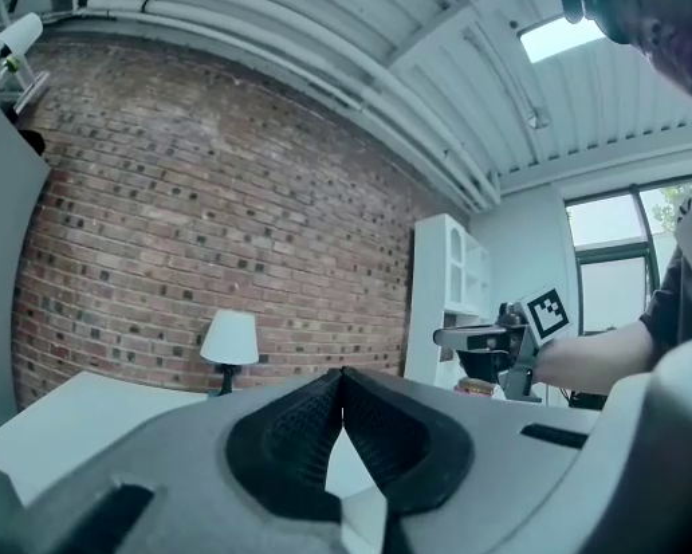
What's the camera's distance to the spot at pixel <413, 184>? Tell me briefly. It's about 1.66 m away.
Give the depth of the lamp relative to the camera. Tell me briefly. The lamp sits about 0.62 m away.
